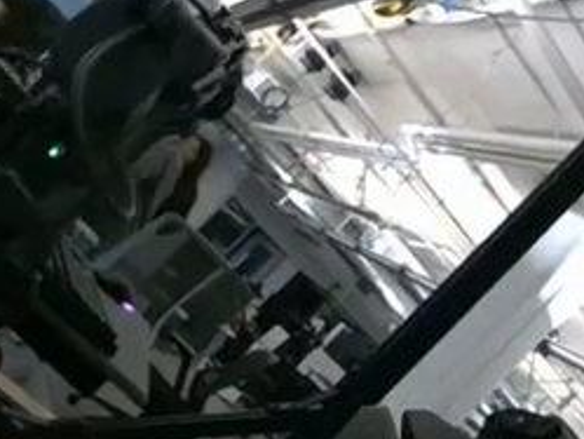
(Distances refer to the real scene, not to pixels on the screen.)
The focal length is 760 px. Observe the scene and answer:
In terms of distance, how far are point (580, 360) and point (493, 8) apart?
2.05 metres

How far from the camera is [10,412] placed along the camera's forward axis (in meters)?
0.64

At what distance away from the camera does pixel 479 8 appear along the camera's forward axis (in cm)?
359.3

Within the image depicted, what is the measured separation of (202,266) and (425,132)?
166.2cm

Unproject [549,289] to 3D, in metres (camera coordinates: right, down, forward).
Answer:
(1.222, 0.333, 3.523)

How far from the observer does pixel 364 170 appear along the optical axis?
4585 millimetres

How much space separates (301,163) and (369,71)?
678 millimetres

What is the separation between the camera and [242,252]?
418.9 cm

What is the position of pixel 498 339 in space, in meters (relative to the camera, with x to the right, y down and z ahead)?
(0.976, 0.564, 3.508)

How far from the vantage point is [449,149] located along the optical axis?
4.32m

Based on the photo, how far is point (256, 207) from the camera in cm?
429.1

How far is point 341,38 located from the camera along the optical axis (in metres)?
4.70

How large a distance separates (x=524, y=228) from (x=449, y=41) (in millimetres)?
3487

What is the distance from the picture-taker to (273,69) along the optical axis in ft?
15.46

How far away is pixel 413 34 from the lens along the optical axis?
4378 mm

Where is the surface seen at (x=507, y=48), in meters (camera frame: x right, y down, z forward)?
(1.017, -0.797, 3.629)
